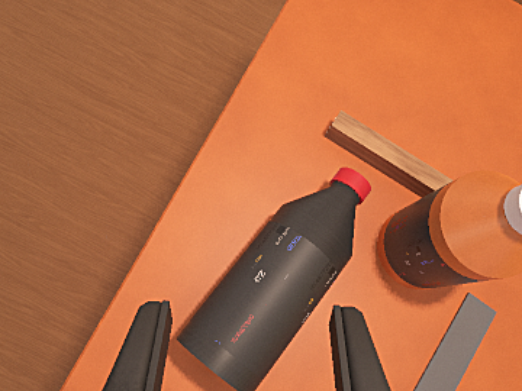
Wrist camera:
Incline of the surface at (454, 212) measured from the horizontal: 55°
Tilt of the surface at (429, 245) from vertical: 0°
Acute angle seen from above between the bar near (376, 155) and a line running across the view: 31°
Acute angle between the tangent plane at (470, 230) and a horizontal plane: 54°
